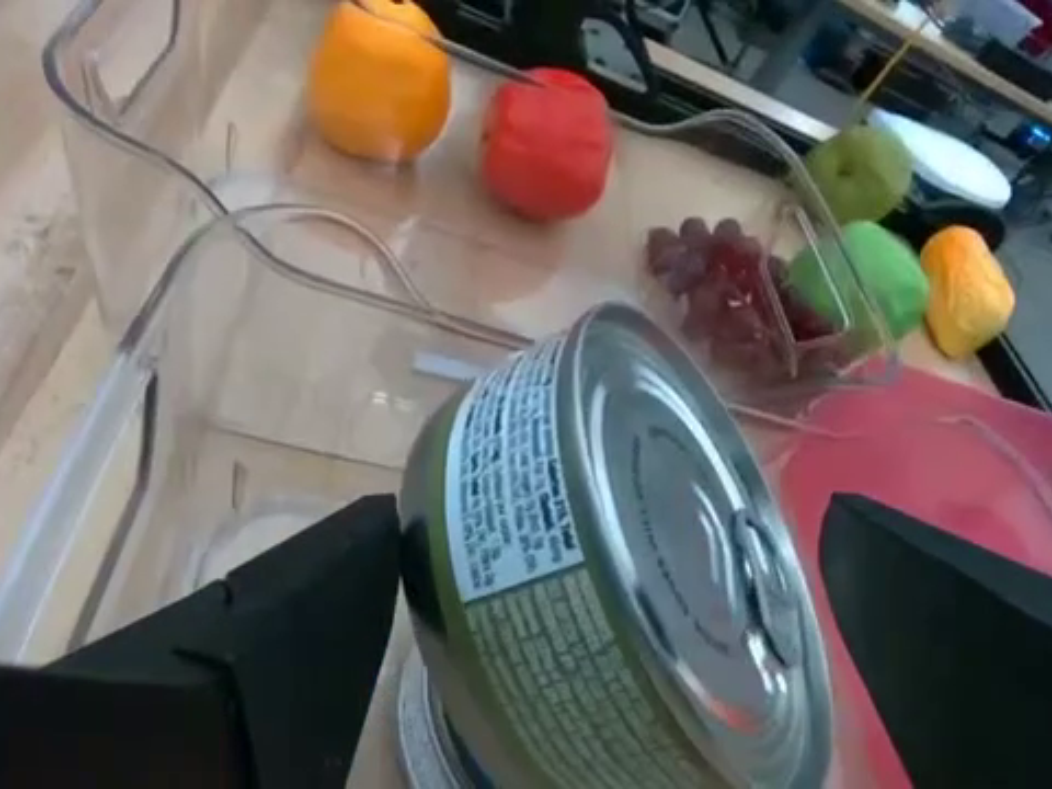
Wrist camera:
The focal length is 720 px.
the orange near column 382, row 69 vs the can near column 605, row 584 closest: the can
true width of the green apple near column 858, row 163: 6.5 cm
